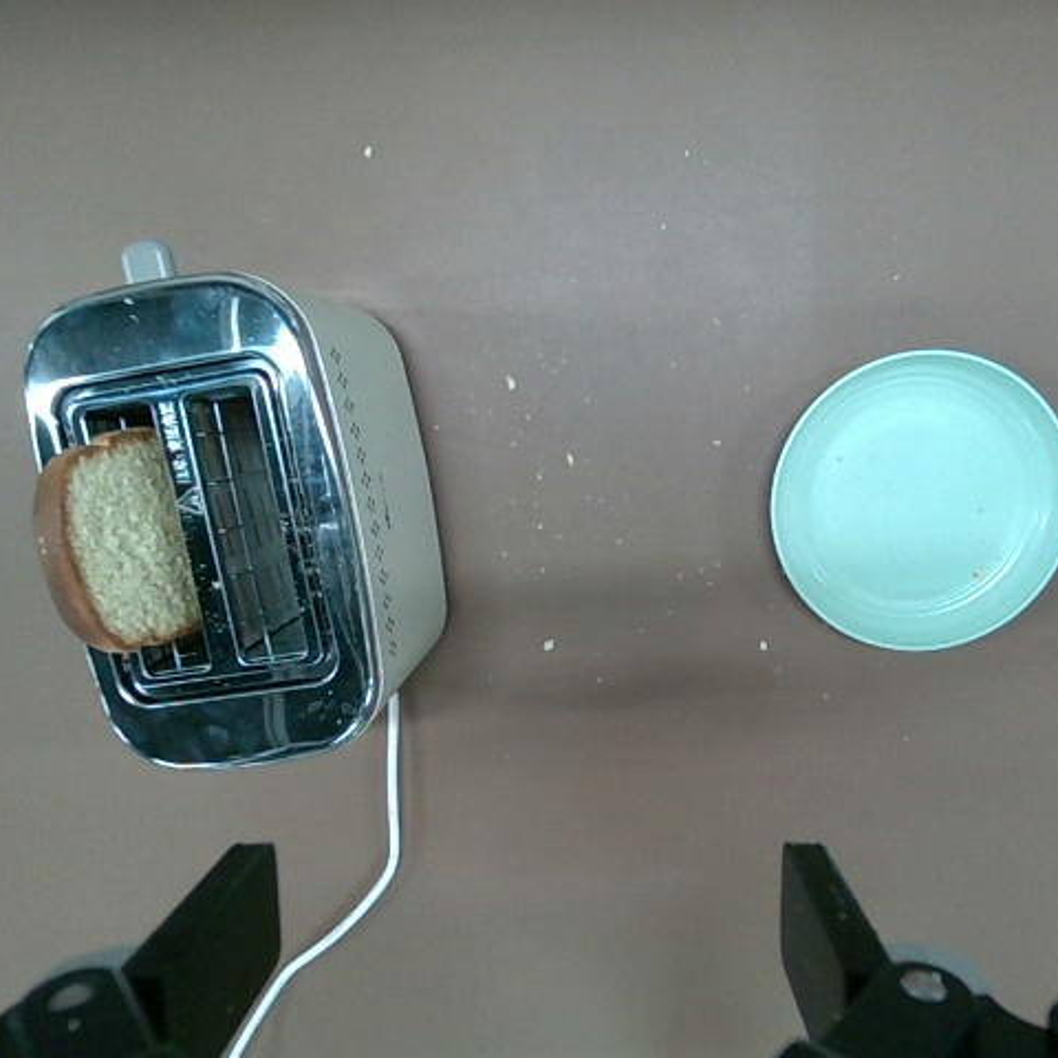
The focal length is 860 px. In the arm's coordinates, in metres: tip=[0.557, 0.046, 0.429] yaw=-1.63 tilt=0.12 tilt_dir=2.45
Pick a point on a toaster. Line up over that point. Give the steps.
Toaster: pixel (274, 395)
Spot straight below the gripper: (618, 509)
Gap right in the picture ≈ -0.158 m
Gap up in the picture ≈ 0.085 m
Picture right, in the arm's axes = (cos(yaw), sin(yaw)) = (cos(-1.63), sin(-1.63)) = (-0.059, -0.998)
Picture up, in the arm's axes = (-sin(yaw), cos(yaw)) = (0.998, -0.059)
Move = gap right × picture right + gap up × picture up = -0.158 × (-0.059, -0.998) + 0.085 × (0.998, -0.059) = (0.094, 0.153) m
Goal = tip + move = (0.557, 0.046) + (0.094, 0.153) = (0.651, 0.199) m
Distance to move = √(0.094² + 0.153²) = 0.180 m
Lined up to begin with (within 0.02 m)? 0.180 ≥ 0.02, so no
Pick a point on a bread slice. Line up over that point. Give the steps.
Bread slice: pixel (117, 567)
Spot straight below the gripper: (618, 509)
Gap right in the picture ≈ -0.230 m
Gap up in the picture ≈ 0.007 m, ignoring height (the point only appears below the landing spot because of the viewpoint)
Picture right, in the arm's axes = (cos(yaw), sin(yaw)) = (cos(-1.63), sin(-1.63)) = (-0.059, -0.998)
Picture up, in the arm's axes = (-sin(yaw), cos(yaw)) = (0.998, -0.059)
Move = gap right × picture right + gap up × picture up = -0.230 × (-0.059, -0.998) + 0.007 × (0.998, -0.059) = (0.021, 0.229) m
Goal = tip + move = (0.557, 0.046) + (0.021, 0.229) = (0.578, 0.275) m
Distance to move = √(0.021² + 0.229²) = 0.230 m
Lined up to begin with (within 0.02 m)? 0.230 ≥ 0.02, so no
